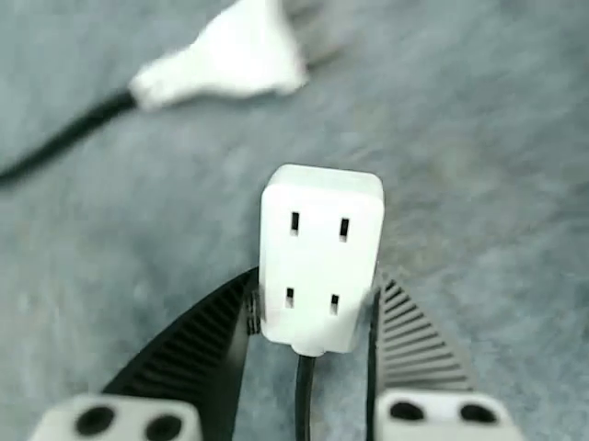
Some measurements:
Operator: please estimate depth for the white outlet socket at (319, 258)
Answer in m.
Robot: Somewhere near 0.11 m.
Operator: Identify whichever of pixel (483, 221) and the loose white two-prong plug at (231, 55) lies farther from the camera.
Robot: Pixel (483, 221), I'd say.
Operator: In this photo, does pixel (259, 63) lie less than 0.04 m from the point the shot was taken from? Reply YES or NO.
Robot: NO
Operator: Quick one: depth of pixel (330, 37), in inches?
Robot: Depth: 4 in.
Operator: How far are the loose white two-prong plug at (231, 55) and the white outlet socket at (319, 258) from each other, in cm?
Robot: The distance is about 5 cm.
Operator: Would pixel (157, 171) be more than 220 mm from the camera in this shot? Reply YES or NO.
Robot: NO
